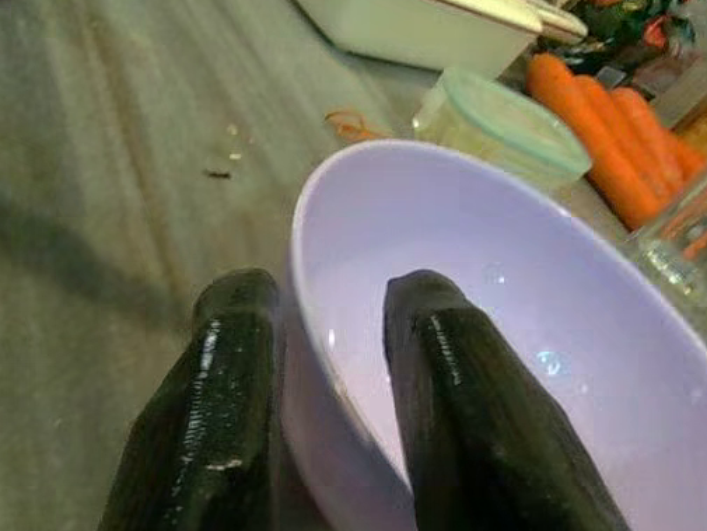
**Which is the closer of the two, the spot at (573, 390) or the spot at (275, 0)?
A. the spot at (275, 0)
B. the spot at (573, 390)**
B

**Which is the closer of the two, the spot at (0, 461) or the spot at (249, 65)?
A. the spot at (0, 461)
B. the spot at (249, 65)**
A

**Which is the closer of the two, the spot at (30, 163) or the spot at (616, 339)?
A. the spot at (616, 339)
B. the spot at (30, 163)**
B

**Estimate the camera's range to the spot at (444, 416).
A. 7 cm
B. 11 cm**
A

